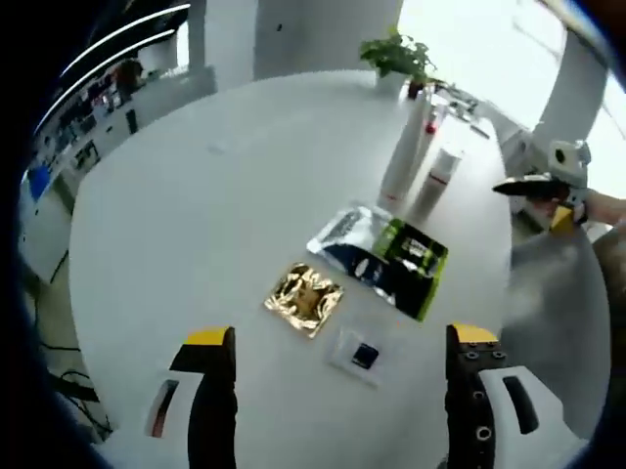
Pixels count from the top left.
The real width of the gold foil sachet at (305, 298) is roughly 62 mm.
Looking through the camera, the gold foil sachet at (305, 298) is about 206 mm away.
